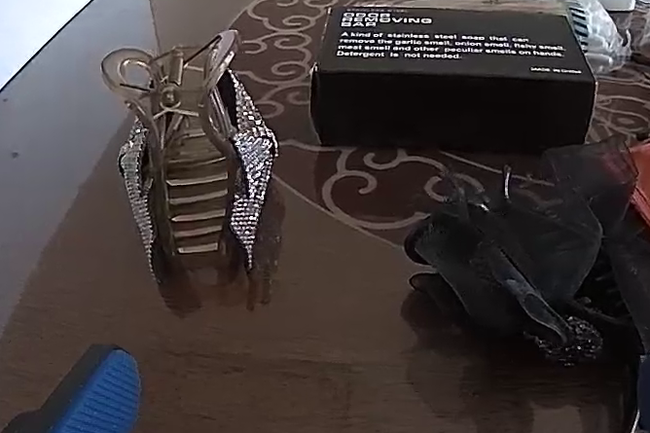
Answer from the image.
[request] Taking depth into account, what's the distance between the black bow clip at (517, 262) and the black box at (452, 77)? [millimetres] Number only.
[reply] 86
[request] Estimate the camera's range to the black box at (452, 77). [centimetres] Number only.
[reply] 21.7
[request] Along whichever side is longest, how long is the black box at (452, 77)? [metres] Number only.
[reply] 0.106
